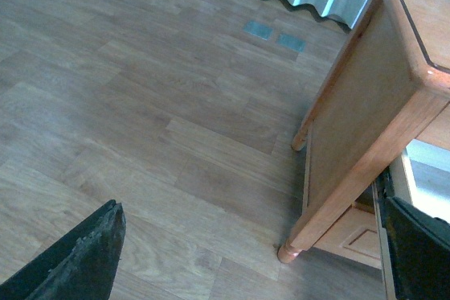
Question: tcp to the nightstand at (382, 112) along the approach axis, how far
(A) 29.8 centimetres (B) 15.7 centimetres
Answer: A

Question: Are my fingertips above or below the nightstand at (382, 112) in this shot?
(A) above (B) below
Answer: B

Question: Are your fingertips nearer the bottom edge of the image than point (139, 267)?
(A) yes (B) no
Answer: B

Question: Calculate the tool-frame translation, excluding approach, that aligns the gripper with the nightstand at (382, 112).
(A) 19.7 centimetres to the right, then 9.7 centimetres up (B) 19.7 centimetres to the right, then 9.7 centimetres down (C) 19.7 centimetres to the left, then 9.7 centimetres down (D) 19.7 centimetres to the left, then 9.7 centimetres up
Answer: B

